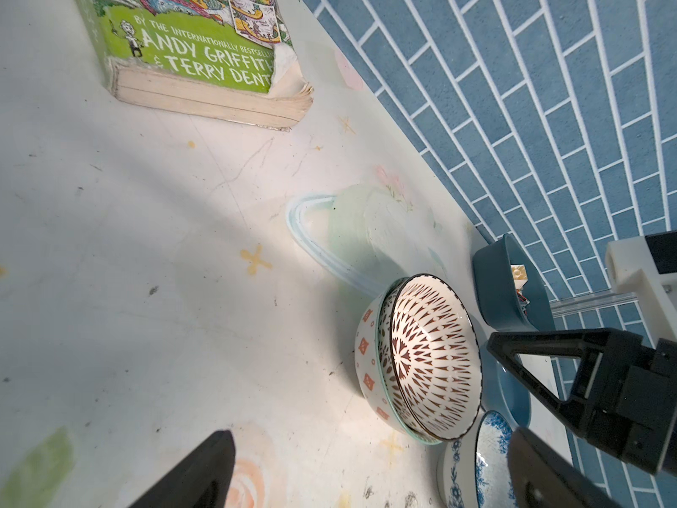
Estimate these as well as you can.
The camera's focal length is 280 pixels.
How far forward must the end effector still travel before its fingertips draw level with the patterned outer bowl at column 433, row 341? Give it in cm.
14.5 cm
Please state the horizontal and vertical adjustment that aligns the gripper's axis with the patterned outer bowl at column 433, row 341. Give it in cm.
Right by 5.9 cm / down by 8.5 cm
